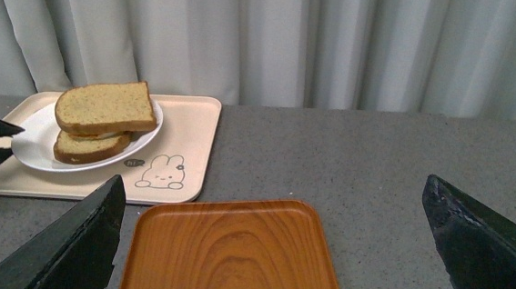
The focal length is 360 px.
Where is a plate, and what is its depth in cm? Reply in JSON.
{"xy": [33, 144], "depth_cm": 58.2}
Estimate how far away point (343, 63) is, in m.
0.641
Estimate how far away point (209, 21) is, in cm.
60.7
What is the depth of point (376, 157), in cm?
55.0
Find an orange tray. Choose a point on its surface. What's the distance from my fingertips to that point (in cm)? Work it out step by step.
Where the fingertips would meet: pixel (265, 183), depth ~ 10.0 cm
Orange tray: pixel (241, 257), depth ~ 40.0 cm
Ahead = object depth - fingertip depth = 40.0 - 10.0 = 30.0 cm
Right of the fingertips ~ -0.3 cm
Down from the fingertips ~ 15.0 cm
Distance = sqrt(ahead**2 + right**2 + down**2) = sqrt(30.0**2 + (-0.3)**2 + 15.0**2) = 33.5 cm
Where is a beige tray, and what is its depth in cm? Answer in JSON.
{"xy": [180, 147], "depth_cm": 57.2}
